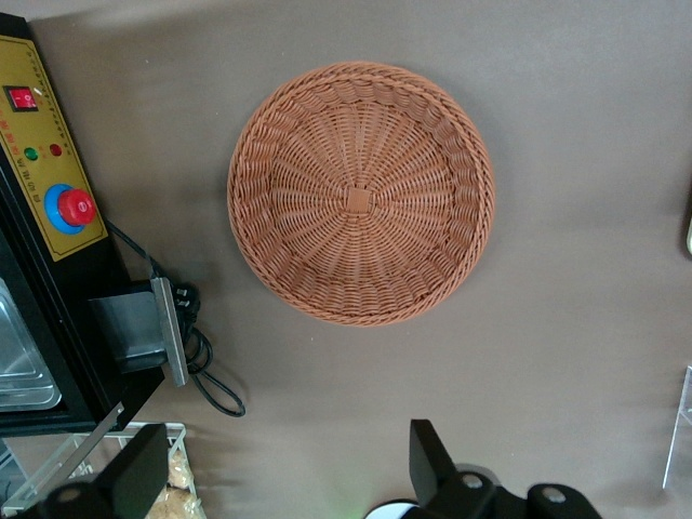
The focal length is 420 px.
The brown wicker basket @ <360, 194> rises 6.1 centimetres from the table.
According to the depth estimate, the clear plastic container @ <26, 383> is 53.6 centimetres from the camera.
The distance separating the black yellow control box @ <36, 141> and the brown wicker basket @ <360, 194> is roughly 35.5 centimetres.
